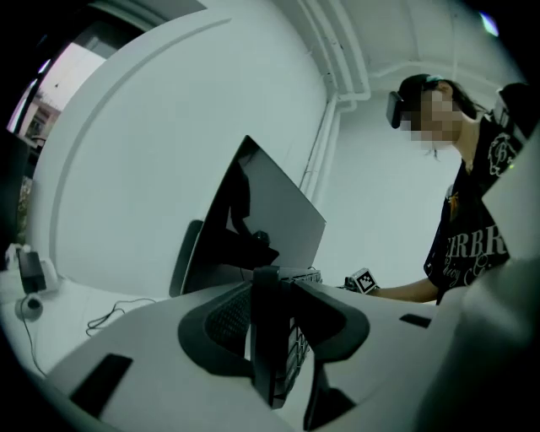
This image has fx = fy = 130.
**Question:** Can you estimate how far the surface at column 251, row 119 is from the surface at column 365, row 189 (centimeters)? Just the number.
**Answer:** 103.5

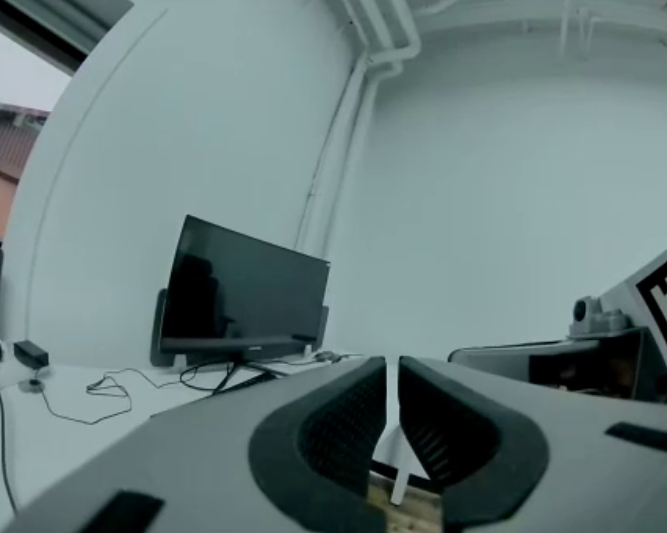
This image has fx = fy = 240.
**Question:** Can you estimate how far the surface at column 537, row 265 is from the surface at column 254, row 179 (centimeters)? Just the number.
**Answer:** 141.0

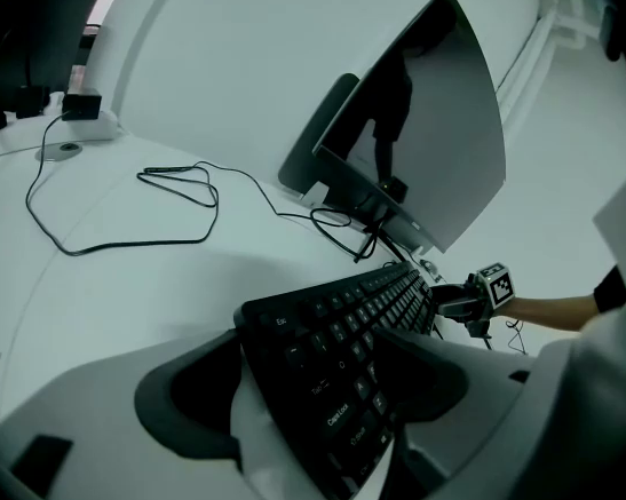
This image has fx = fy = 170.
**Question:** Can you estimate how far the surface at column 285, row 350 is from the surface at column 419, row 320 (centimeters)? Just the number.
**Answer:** 17.4

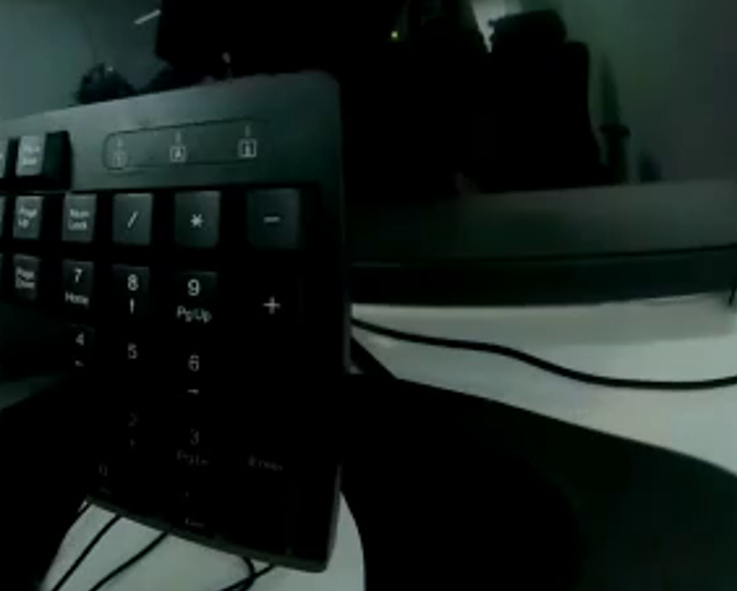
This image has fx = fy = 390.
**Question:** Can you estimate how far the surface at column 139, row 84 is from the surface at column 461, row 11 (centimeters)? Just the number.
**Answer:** 19.9

